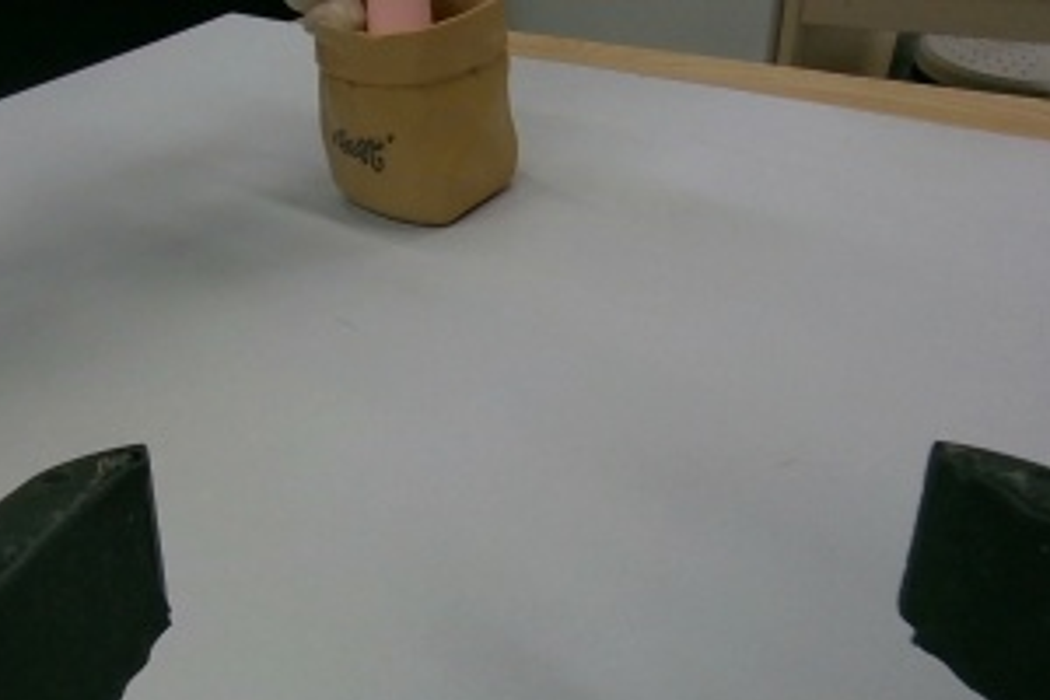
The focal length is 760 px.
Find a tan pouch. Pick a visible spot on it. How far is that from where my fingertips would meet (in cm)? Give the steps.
Where the fingertips would meet: pixel (520, 464), depth ≈ 11.2 cm
Tan pouch: pixel (414, 89), depth ≈ 27.9 cm
Forward = object depth - fingertip depth = 27.9 - 11.2 = 16.7 cm
Right of the fingertips ≈ -2.6 cm
Down from the fingertips ≈ -12.8 cm
Total distance = √(forward² + right² + down²) = √(16.7² + (-2.6)² + (-12.8)²) = 21.2 cm
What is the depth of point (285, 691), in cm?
16.8
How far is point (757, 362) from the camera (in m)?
0.228
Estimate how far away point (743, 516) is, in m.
0.187
